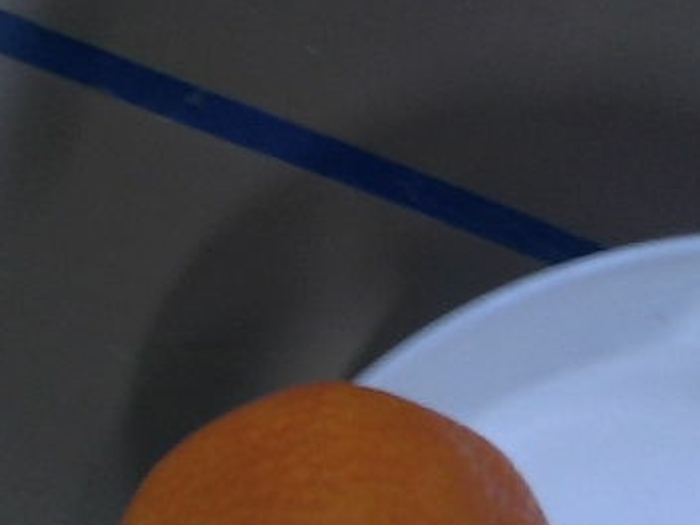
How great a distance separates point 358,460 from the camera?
0.141m

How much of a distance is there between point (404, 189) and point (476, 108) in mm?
25

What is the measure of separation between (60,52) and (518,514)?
0.139 m

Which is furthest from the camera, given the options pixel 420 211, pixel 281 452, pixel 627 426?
pixel 627 426

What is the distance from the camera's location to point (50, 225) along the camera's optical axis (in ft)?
0.725

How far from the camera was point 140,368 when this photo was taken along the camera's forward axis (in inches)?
9.48

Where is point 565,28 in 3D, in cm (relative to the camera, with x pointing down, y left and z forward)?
(-5.3, -4.8, 21.3)

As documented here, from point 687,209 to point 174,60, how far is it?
0.129 metres

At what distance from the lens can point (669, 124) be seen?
22.5cm

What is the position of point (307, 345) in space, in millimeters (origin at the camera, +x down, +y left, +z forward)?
(22, 11, 240)

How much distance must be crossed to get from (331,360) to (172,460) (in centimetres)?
9.3

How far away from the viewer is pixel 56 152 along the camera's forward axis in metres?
0.213

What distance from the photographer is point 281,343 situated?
0.239 meters

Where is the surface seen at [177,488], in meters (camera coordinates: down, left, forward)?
(0.036, 0.028, 0.146)

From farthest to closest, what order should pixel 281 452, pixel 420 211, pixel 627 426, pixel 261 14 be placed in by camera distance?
pixel 627 426 > pixel 420 211 > pixel 261 14 > pixel 281 452

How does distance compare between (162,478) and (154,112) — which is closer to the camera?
(162,478)

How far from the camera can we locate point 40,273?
226mm

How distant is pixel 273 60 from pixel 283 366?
81 millimetres

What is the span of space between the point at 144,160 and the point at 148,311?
0.041 metres

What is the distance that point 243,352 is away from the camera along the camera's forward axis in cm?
24.0

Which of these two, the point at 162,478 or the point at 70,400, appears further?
the point at 70,400

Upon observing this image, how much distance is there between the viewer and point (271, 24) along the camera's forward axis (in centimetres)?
20.6

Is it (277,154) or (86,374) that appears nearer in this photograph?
(277,154)
